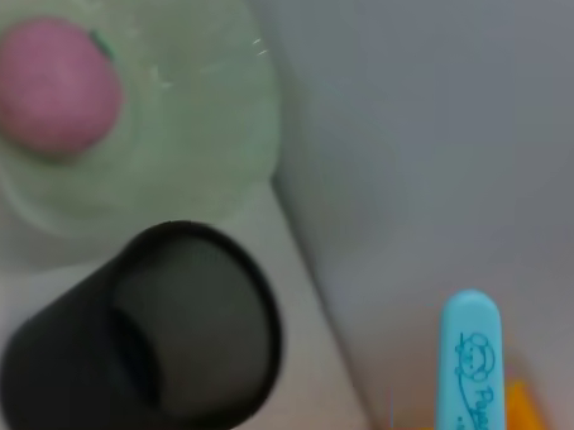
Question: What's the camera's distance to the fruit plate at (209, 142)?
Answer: 44 centimeters

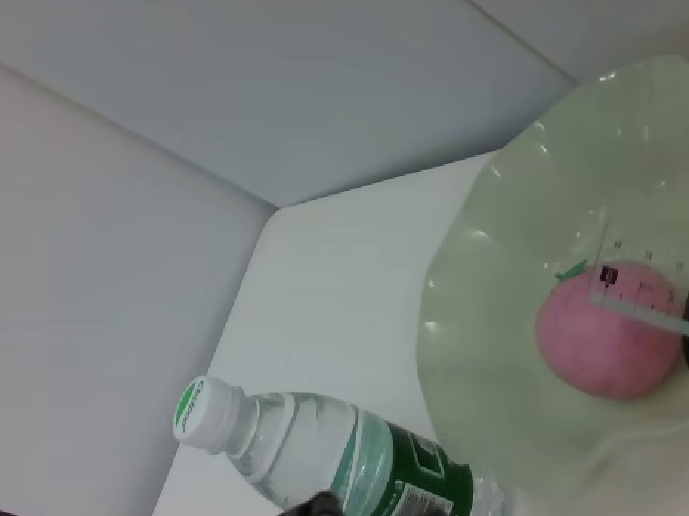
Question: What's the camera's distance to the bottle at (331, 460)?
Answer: 41 centimeters

